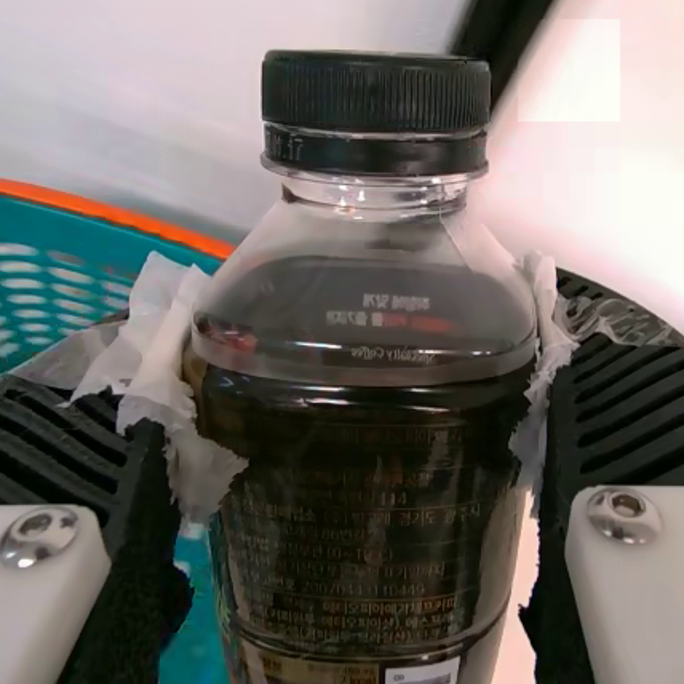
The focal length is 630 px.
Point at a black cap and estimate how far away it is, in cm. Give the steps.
Location: (325, 96)
Endpoints: (376, 53), (376, 173)
Apparent size = 173 − 53 = 120 px
True size ≈ 1.7 cm
Depth = focal length × true size ÷ apparent size = 630 × 1.7 ÷ 120 = 8.9 cm
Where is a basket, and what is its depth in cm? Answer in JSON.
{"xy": [16, 267], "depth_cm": 41.3}
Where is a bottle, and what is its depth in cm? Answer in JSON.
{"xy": [360, 357], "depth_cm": 8.8}
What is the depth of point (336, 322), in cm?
9.1
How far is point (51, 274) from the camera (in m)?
0.426
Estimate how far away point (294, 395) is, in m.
0.087
